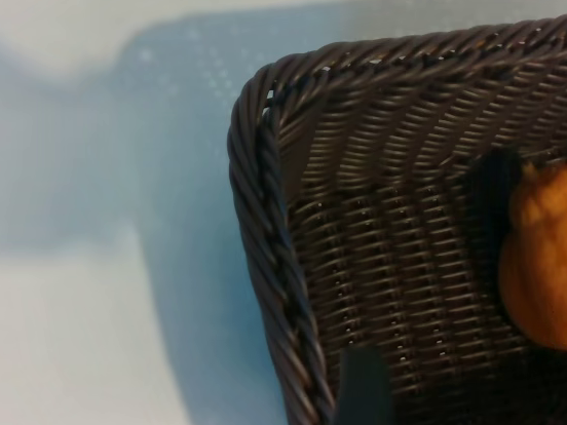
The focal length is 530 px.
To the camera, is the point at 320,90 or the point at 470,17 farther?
the point at 470,17

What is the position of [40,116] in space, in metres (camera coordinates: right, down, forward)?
(-0.132, -0.052, 0.289)

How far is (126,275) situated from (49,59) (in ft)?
0.415

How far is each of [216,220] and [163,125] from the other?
6.2cm

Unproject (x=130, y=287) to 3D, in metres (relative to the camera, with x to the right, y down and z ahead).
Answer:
(-0.084, 0.042, 0.293)

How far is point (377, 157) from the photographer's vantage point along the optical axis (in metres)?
0.300

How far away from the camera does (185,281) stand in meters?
0.300

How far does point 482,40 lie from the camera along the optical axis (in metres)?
0.242

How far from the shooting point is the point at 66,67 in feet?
0.963

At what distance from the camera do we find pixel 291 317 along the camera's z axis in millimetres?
205

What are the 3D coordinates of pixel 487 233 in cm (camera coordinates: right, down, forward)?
(12.7, 1.3, 33.3)

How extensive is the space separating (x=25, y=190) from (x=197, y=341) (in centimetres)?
12.4

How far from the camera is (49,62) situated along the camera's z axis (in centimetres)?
29.2

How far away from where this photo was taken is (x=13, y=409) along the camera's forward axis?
275 mm

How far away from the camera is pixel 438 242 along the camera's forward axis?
32.5 cm

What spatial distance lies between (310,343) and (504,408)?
0.185m

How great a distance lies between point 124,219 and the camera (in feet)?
0.968

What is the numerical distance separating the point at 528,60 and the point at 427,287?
13.9cm

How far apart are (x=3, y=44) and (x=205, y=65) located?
0.109 m

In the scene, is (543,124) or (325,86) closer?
(325,86)
